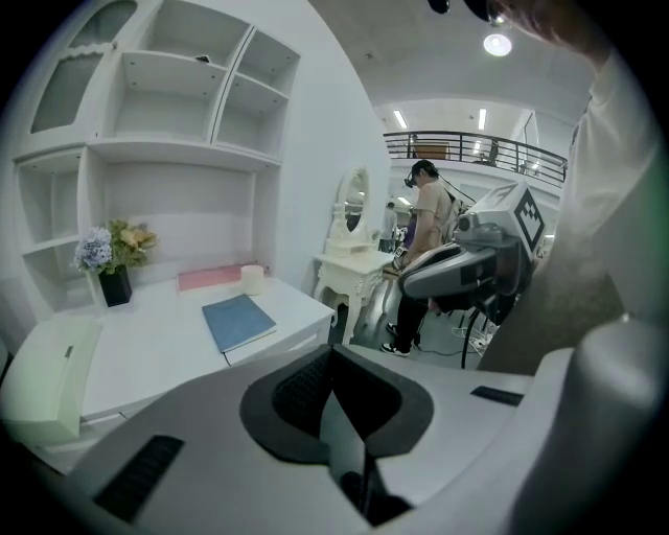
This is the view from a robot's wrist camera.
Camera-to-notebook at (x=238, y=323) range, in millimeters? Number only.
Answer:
368
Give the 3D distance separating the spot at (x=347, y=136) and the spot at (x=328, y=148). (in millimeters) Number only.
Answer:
323
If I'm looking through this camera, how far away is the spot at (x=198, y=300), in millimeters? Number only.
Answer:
424
